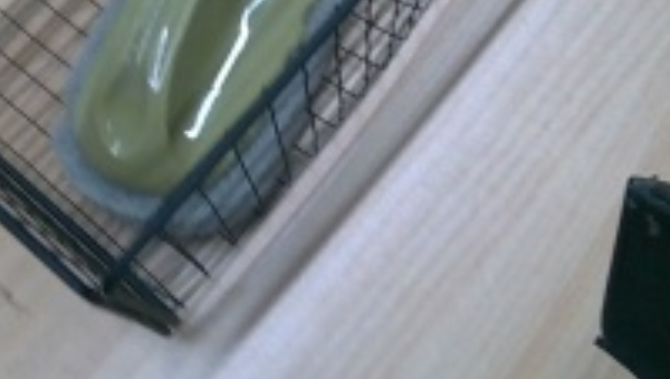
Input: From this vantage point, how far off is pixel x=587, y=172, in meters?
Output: Looks like 0.245 meters.
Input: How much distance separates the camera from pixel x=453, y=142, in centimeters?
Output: I'd estimate 25.0 centimeters.
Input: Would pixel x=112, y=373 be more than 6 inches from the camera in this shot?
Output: Yes.
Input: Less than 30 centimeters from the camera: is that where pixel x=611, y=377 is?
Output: Yes.
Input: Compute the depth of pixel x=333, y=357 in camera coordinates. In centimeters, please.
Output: It's 23.1 centimeters away.
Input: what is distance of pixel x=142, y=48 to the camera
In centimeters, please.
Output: Estimated at 21.7 centimeters.
